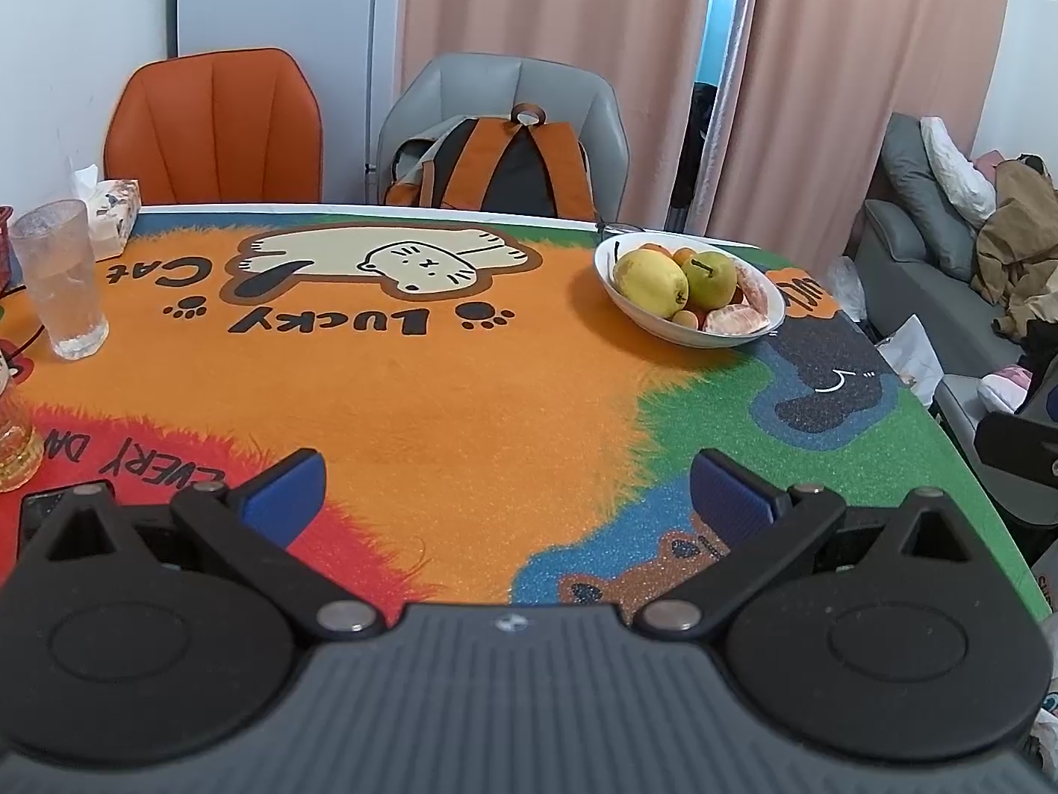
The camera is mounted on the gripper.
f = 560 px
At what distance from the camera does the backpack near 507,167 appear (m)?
0.930 meters
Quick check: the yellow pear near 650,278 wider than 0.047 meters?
yes
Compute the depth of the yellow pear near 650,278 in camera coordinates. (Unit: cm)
49.7 centimeters
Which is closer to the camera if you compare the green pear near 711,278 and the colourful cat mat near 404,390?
the colourful cat mat
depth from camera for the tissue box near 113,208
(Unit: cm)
52.3 centimeters
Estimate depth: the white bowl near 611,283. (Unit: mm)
530 millimeters
